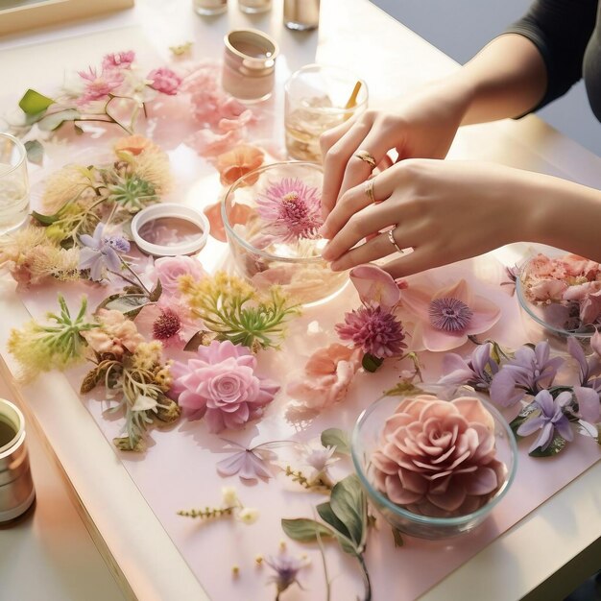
width of the small glass jar at (x=249, y=64) in scene ... 4.9 centimeters
the glass cup at (x=319, y=107) longest visible dimension ... 9.1 centimeters
the round glass bowl with rose at (x=434, y=459) z distance from camera ... 81.0 centimeters
estimated width of the glass cup at (x=319, y=107) ... 6.2 centimeters
the glass bowl at (x=420, y=505) physical width ... 10.7 centimeters
distance from the round glass bowl with rose at (x=434, y=459) to the glass cup at (x=319, y=107) ... 42.1 centimeters
the glass bowl at (x=420, y=505) observed depth ... 81.5 centimeters
